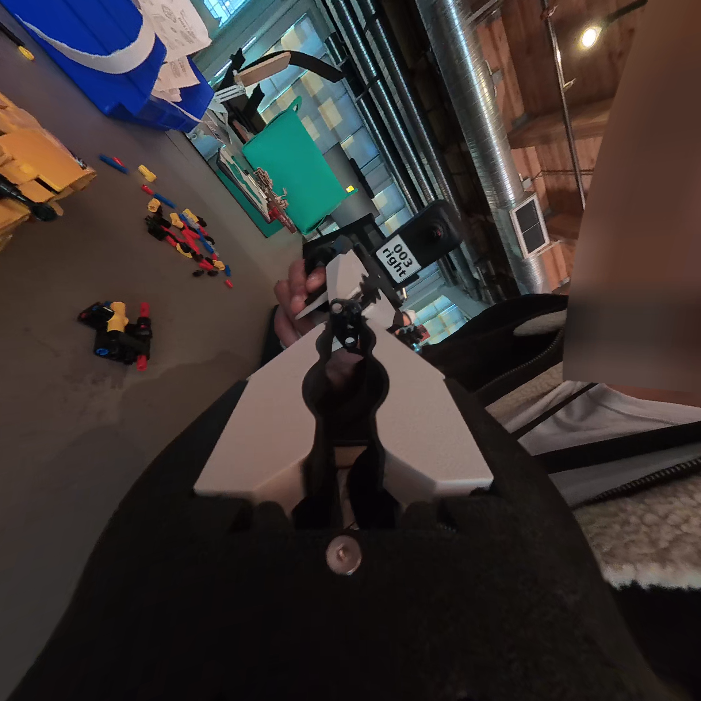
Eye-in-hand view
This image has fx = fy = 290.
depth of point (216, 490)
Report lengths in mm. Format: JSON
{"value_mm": 64}
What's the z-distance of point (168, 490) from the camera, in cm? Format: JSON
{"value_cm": 6.3}
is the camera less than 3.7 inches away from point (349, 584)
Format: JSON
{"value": true}
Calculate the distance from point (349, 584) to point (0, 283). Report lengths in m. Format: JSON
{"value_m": 0.200}
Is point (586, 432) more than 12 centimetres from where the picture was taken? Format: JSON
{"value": true}
